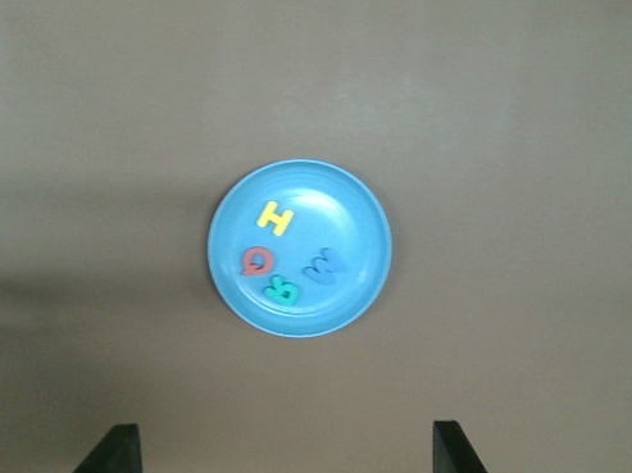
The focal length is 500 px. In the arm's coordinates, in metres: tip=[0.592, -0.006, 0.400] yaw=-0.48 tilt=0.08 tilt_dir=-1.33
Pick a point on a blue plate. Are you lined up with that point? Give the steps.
Blue plate: at (299, 246)
Spot straight below the gripper: (288, 239)
Error right in the picture ≈ 0.013 m
Error up in the picture ≈ -0.009 m
Picture right, in the arm's axes = (cos(yaw), sin(yaw)) = (cos(-0.48), sin(-0.48)) = (0.887, -0.462)
Picture up, in the arm's axes = (-sin(yaw), cos(yaw)) = (0.462, 0.887)
Move = error right * picture right + error up * picture up = 0.013 * (0.887, -0.462) + (-0.009) * (0.462, 0.887) = (0.007, -0.014) m
Goal = tip + move = (0.592, -0.006) + (0.007, -0.014) = (0.599, -0.020) m
Length of the move = sqrt(0.007^2 + (-0.014)^2) = 0.016 m
Lined up (within 0.02 m)? 0.016 < 0.02, so yes
